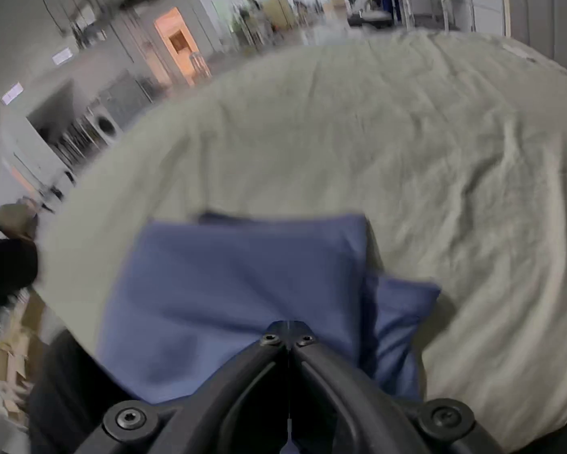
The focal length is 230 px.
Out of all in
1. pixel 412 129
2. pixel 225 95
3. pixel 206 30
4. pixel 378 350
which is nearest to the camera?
pixel 378 350

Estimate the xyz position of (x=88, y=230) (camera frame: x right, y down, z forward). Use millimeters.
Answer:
(-436, 9, 391)

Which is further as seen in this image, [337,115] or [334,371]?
[337,115]

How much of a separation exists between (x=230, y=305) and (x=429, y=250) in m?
0.154

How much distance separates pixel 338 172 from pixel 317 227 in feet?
0.259

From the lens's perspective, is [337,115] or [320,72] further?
[320,72]

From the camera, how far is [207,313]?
159 mm

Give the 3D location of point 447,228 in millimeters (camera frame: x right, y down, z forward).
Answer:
(132, 1, 154)

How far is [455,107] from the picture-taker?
23.6cm

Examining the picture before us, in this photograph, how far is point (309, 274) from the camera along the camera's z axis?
0.154m

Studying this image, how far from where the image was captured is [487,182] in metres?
0.160

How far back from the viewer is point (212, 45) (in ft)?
16.721

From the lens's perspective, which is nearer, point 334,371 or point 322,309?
point 334,371

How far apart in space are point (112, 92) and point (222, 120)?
8.361 feet

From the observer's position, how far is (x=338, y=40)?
0.670 meters

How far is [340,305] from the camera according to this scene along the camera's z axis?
13.5cm

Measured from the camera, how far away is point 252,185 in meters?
0.261

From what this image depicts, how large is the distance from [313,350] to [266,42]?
6022 mm

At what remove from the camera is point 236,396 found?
5.5cm

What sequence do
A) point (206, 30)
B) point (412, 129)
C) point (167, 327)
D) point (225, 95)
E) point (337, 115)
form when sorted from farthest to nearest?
point (206, 30), point (225, 95), point (337, 115), point (412, 129), point (167, 327)

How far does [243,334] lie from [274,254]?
6.3 cm

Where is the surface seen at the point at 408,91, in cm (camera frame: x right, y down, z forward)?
(20.0, -21.9, 29.1)

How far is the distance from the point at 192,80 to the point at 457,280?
6.113m
